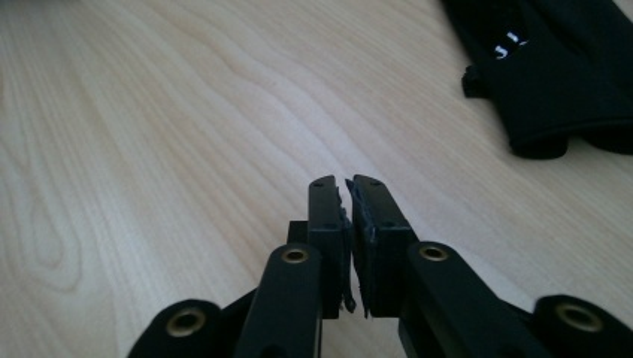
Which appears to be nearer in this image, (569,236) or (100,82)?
(569,236)

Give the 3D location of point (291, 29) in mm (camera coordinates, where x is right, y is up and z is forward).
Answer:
(-15, 91, 196)

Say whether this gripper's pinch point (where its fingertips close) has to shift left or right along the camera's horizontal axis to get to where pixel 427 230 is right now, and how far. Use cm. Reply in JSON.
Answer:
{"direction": "right", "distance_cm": 3.8}

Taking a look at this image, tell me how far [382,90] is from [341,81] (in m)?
0.023

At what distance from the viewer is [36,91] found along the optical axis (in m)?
0.173

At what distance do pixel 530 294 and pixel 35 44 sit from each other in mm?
287

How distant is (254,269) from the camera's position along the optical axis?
0.127 meters

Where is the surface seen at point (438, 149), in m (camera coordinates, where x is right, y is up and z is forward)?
(0.058, 0.014, 0.154)

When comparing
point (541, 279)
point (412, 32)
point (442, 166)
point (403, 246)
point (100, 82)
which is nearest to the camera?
point (403, 246)

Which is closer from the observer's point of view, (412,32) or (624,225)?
(624,225)

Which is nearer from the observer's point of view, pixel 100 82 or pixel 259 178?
pixel 259 178

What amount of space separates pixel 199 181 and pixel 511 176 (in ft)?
0.462

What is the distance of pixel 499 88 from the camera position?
0.162 m

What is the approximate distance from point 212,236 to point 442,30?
0.177m

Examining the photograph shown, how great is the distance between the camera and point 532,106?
0.492ft

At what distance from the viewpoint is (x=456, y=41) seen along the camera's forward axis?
192mm

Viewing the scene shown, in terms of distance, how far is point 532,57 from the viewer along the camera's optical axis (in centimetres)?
16.3

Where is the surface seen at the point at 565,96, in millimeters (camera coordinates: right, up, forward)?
(115, 38, 149)

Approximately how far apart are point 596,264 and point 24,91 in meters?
0.283

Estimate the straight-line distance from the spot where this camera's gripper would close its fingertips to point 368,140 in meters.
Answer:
0.053

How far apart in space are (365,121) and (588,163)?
0.106 metres

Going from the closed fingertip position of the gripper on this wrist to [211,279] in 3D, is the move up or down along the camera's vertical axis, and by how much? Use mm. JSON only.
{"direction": "down", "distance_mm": 32}

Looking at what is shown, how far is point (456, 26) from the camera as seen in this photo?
7.57 inches

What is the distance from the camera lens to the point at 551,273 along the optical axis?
0.126 metres

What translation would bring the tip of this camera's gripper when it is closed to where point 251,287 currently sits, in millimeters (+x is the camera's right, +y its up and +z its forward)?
(-33, -35, 11)

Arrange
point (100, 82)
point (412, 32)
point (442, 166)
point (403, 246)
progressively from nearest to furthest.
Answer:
point (403, 246) < point (442, 166) < point (100, 82) < point (412, 32)

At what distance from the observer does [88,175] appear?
0.479 feet
